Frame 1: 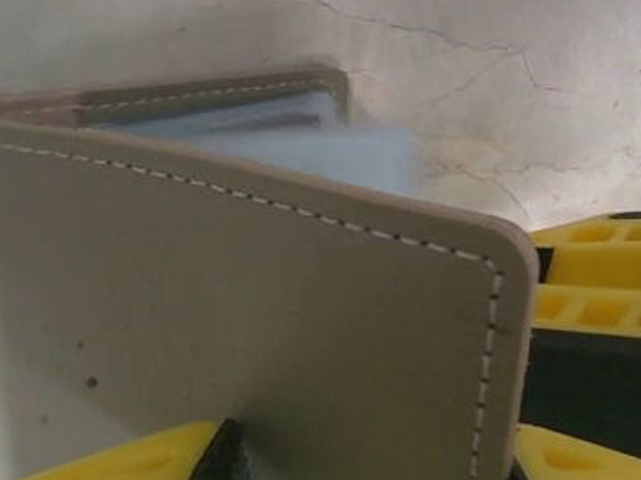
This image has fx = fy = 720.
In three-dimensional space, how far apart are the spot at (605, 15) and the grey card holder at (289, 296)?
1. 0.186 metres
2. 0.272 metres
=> 1
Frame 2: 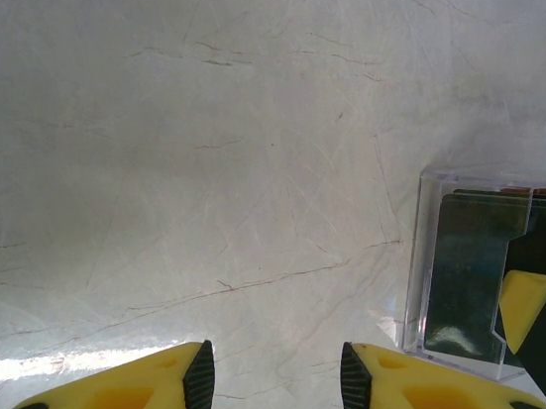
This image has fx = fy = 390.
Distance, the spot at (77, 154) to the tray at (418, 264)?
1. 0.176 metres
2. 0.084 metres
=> 1
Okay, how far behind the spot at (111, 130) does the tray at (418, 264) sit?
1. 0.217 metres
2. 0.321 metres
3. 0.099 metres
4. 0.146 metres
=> 3
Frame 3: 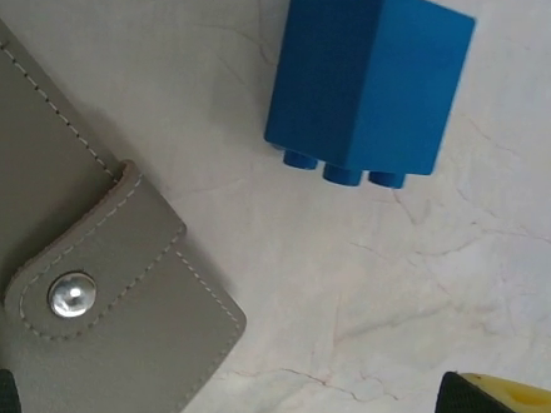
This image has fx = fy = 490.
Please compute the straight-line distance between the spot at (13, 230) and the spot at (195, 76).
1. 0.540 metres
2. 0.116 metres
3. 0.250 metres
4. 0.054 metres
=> 4
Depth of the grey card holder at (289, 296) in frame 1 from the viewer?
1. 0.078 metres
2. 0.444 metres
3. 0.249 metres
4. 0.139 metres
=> 1
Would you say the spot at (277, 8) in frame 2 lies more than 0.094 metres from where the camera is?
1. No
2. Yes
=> 2
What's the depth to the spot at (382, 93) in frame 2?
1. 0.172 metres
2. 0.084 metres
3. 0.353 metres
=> 1
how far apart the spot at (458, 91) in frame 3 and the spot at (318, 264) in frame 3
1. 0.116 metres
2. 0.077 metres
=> 2
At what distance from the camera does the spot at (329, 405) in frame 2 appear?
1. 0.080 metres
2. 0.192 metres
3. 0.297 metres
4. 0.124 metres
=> 2
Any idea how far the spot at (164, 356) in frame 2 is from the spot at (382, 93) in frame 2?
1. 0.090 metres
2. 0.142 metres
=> 2
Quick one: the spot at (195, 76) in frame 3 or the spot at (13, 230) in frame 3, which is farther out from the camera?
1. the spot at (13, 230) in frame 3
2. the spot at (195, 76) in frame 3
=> 2
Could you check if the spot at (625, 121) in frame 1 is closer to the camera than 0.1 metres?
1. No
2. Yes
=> 1
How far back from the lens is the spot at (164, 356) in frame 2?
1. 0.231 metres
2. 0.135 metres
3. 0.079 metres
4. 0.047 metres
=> 3
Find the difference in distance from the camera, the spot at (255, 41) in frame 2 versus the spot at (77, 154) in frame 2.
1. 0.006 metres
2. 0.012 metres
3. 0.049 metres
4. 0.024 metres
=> 4
